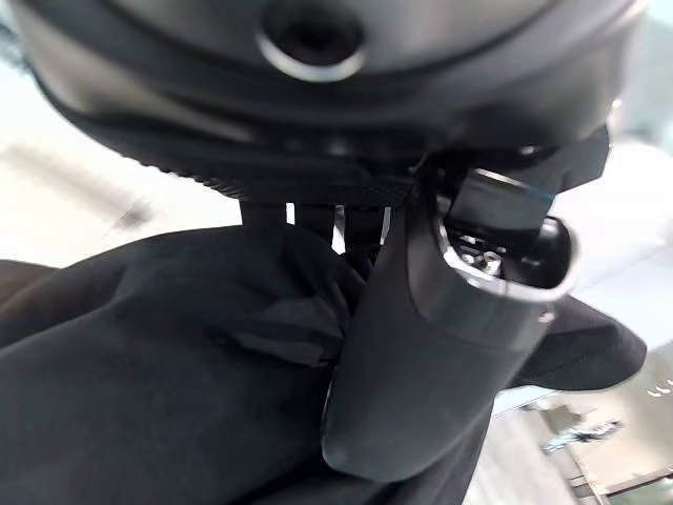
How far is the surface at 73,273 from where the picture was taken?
111 mm
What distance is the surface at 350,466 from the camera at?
84 mm
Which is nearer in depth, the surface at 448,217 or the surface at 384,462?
The surface at 448,217
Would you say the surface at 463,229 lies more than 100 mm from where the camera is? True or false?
False
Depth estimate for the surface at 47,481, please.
77 mm
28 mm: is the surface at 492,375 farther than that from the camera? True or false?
True
